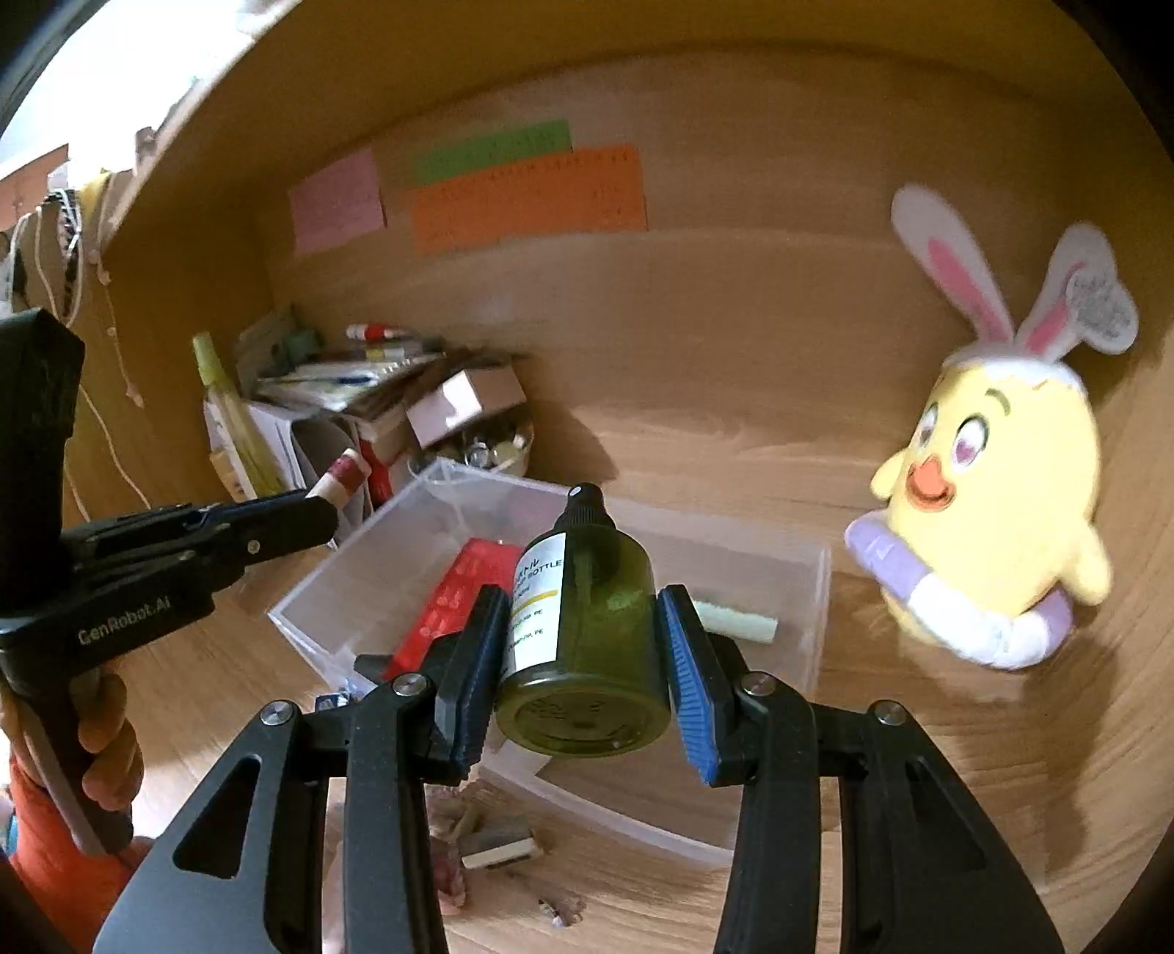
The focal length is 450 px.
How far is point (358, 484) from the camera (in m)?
0.17
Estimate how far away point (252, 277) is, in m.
0.41
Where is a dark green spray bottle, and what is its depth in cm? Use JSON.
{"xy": [585, 684], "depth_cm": 8.6}
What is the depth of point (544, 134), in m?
0.25
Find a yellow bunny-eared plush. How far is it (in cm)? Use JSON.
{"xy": [952, 485], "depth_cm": 17.2}
